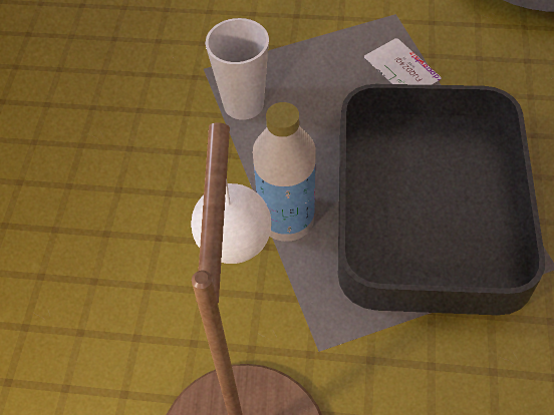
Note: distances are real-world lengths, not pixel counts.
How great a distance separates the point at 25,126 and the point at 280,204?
0.36 meters

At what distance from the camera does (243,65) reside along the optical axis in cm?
82.2

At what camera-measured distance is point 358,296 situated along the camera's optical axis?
2.501 ft

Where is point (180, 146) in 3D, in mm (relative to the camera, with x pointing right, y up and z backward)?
(-113, 71, -895)

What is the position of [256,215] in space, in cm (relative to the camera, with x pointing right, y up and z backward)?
(-1.5, -0.5, -54.4)

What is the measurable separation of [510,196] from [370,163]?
15.5 centimetres

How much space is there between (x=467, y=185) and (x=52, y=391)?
1.587ft

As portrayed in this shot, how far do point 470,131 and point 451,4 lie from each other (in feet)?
0.70

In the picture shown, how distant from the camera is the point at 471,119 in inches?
35.37

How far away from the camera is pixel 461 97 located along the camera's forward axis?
0.88m

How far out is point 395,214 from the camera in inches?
32.77

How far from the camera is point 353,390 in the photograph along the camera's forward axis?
732 mm

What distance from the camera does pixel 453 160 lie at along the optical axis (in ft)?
2.85

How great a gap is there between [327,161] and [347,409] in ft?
0.94

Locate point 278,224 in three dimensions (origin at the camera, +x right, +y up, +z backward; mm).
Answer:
(2, -17, -793)

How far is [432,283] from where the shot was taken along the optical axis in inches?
30.96

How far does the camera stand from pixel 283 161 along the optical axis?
0.71 m

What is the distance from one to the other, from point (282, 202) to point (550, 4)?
0.48 m
